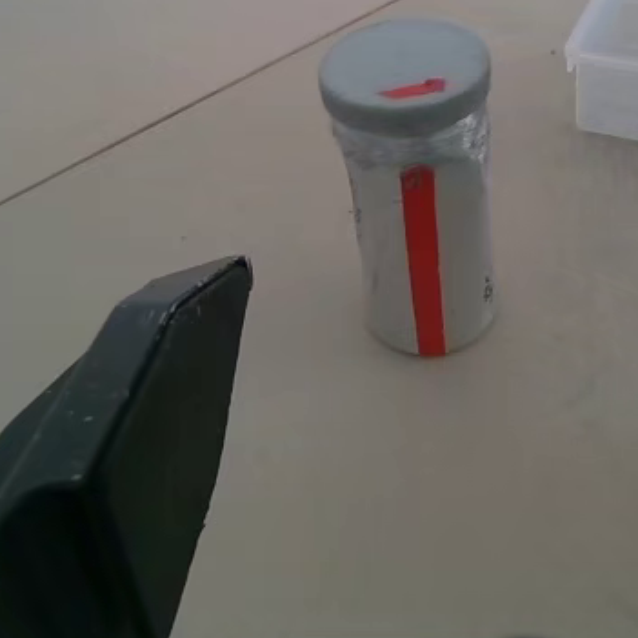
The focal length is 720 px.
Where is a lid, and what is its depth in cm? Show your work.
Pixel: (402, 77)
Edge pixels: (320, 77), (488, 77)
Size in the image = 488 - 320 = 168 px
Actual size ≈ 4.6 cm
Distance = focal length × actual size / size in the image = 720 × 4.6 / 168 = 19.7 cm
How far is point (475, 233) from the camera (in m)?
0.230
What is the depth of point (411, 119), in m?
0.194
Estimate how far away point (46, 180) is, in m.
0.358
